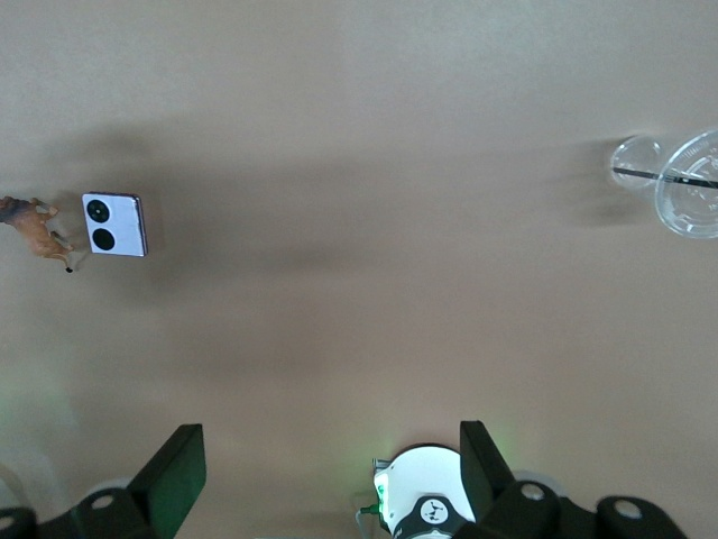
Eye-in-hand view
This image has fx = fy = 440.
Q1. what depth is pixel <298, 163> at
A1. Approximately 0.542 m.

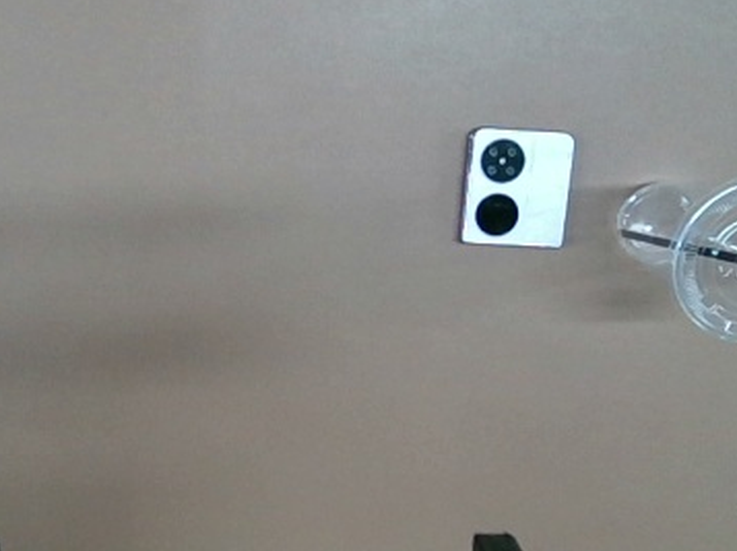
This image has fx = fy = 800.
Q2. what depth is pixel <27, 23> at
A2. Approximately 0.551 m.

